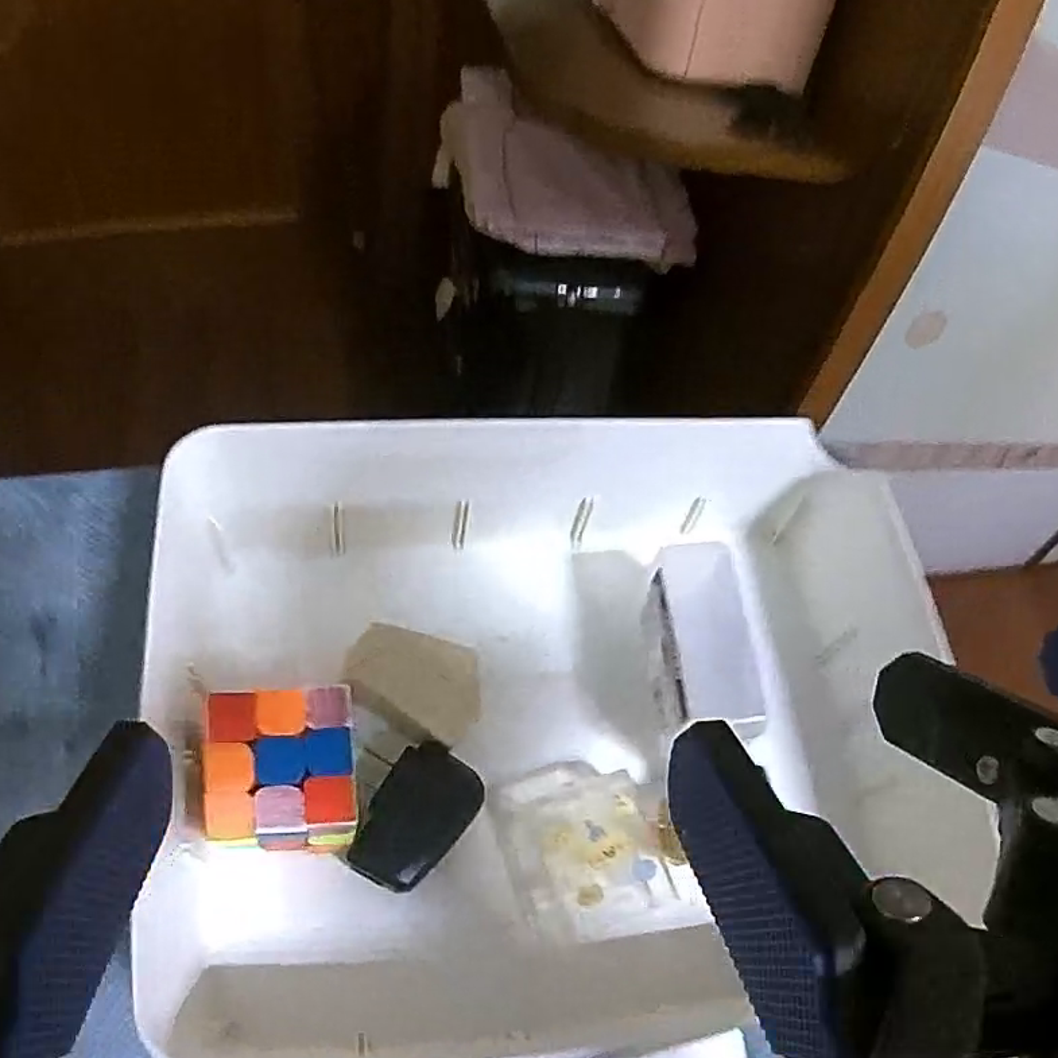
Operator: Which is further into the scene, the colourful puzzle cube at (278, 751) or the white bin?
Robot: The white bin
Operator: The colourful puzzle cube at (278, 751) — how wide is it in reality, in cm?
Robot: 5.2 cm
